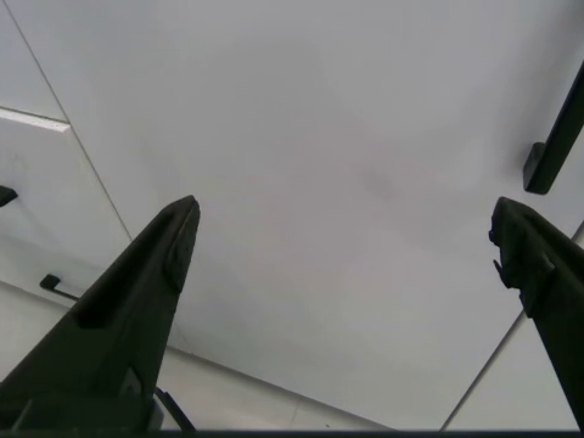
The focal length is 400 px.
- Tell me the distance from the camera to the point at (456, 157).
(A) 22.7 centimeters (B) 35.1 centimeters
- A
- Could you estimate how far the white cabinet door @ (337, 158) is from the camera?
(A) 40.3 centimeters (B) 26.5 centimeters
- B
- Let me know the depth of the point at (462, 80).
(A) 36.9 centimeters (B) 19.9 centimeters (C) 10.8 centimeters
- B
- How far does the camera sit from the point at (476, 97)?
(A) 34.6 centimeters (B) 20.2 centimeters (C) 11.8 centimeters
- B
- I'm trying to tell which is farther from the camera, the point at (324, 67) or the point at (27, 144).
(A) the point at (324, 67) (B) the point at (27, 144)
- B
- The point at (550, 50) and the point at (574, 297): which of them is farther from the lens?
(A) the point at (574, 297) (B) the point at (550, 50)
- B
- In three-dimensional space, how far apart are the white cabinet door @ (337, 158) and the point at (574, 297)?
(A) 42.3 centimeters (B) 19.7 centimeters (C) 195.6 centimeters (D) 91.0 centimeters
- B
